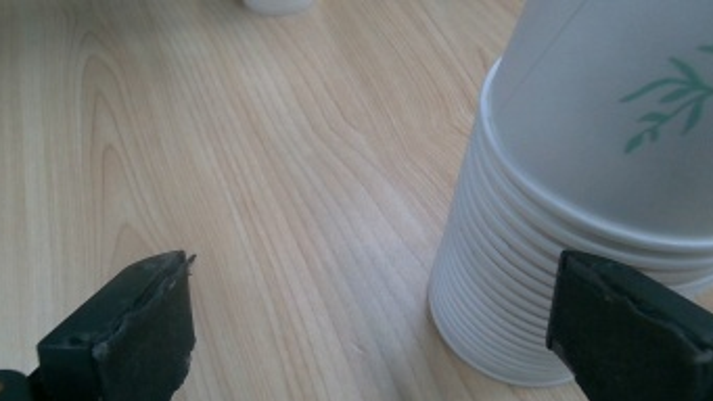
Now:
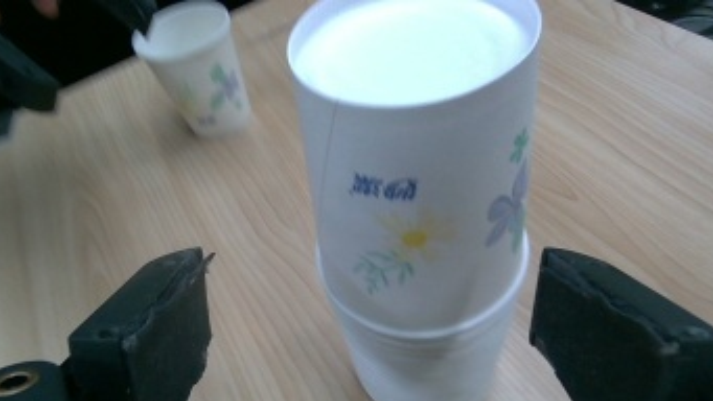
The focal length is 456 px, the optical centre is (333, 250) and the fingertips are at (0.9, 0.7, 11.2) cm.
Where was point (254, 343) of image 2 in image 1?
[299, 256]
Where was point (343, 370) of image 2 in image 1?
[411, 303]
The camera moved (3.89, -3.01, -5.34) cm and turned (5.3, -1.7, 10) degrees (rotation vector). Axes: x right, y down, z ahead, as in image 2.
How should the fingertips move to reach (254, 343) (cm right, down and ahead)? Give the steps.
Same point in image 1: (299, 256)
Lens distortion: small
With the camera's turn undone = (299, 256) rotated by (-5.3, 1.7, -10) degrees = (318, 303)
Disparity in x = 318 - 254 = 64 px
Pixels from centre = 318 - 333 = -15 px
Depth = (focal length * move right - pixels from centre * move ahead) / disparity = (456 * 3.89 - (-15) * (-5.34)) / 64 = (1773.84 - 80.1) / 64 = 1693.74 / 64 = 26.5 cm
Right of the camera = (x - centre x) * depth / focal length = (254 - 333) * 26.5 / 456 = -4.6 cm
Down from the camera = (y - centre y) * depth / focal length = (343 - 250) * 26.5 / 456 = 5.4 cm
Offset = (right, down, depth) - fingertips = (-4.6, 5.4, 26.5) - (0.9, 0.7, 11.2) = (-5.5, 4.7, 15.3) cm
Between the fingers? no
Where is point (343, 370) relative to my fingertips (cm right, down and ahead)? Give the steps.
Same point in image 1: (411, 303)
Lens distortion: small
With the camera's turn undone = (411, 303) rotated by (-5.3, 1.7, -10) degrees = (438, 331)
Disparity in x = 438 - 343 = 95 px
Pixels from centre = 438 - 333 = 105 px
Depth = (focal length * move right - pixels from centre * move ahead) / disparity = (456 * 3.89 - 105 * (-5.34)) / 95 = (1773.84 - (-560.7)) / 95 = 2334.54 / 95 = 24.6 cm
Right of the camera = (x - centre x) * depth / focal length = (343 - 333) * 24.6 / 456 = 0.5 cm
Down from the camera = (y - centre y) * depth / focal length = (370 - 250) * 24.6 / 456 = 6.5 cm
Offset = (right, down, depth) - fingertips = (0.5, 6.5, 24.6) - (0.9, 0.7, 11.2) = (-0.4, 5.8, 13.4) cm
Between the fingers? no
